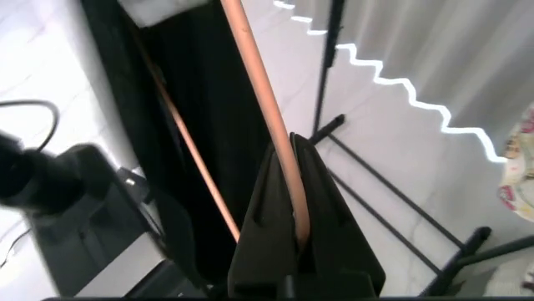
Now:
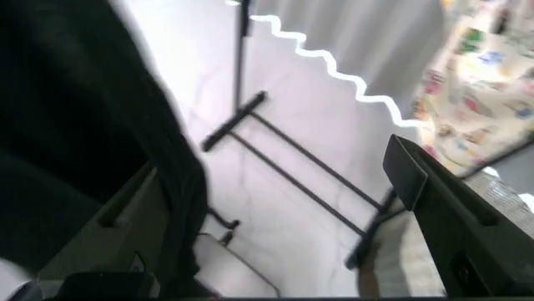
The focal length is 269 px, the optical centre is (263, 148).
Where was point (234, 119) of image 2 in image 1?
[312, 140]
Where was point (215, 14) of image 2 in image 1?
[300, 42]
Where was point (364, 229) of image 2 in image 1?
[442, 268]
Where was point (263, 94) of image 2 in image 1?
[342, 117]
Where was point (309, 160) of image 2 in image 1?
[385, 188]
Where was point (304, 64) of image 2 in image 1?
[386, 90]
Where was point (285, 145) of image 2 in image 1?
[360, 169]
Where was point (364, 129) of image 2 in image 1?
[449, 159]
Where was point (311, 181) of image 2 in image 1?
[385, 209]
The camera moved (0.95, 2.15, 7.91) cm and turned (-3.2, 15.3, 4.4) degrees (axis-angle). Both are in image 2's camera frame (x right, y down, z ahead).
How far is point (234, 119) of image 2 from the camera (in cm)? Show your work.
Match in image 1: (312, 140)
Lens distortion: small
Without the rotation = (312, 140) rotated by (3.2, -15.3, -4.4) degrees = (238, 124)
Disparity in y = 124 - 119 = 5 px, too small to triangulate
Depth by eye ≈ 116.0 cm
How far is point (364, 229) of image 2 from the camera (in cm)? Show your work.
Match in image 1: (442, 268)
Lens distortion: too large to triangulate
Depth by eye ≈ 103.2 cm
